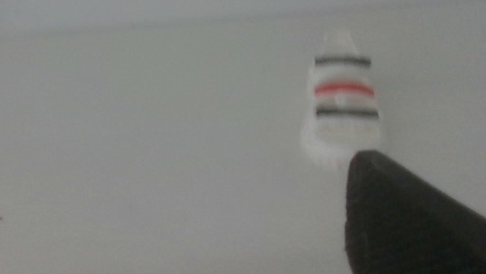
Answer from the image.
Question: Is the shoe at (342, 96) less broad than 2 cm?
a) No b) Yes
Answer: a

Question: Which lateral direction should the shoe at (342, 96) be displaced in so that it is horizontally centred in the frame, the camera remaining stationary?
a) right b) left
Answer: b

